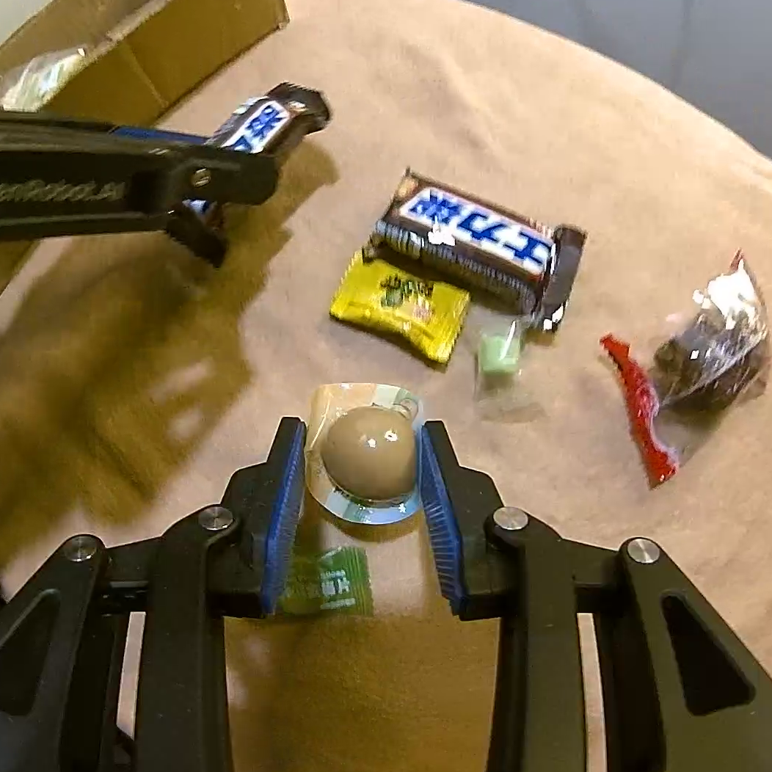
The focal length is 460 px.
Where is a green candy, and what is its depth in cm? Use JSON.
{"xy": [497, 357], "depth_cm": 15.0}
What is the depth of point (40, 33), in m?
0.237
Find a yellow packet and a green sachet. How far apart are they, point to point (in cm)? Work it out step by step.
Yellow packet: at (401, 303), depth ~ 15.8 cm
Green sachet: at (329, 585), depth ~ 13.3 cm
Difference across the image ~ 9.6 cm
Depth difference = 15.8 - 13.3 = 2.5 cm
Total distance = sqrt(difference across the image**2 + depth difference**2) = sqrt(9.6**2 + 2.5**2) = 9.9 cm
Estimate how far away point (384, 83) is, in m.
0.208
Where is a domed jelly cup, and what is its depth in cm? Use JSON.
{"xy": [368, 453], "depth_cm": 12.0}
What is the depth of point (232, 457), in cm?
15.7
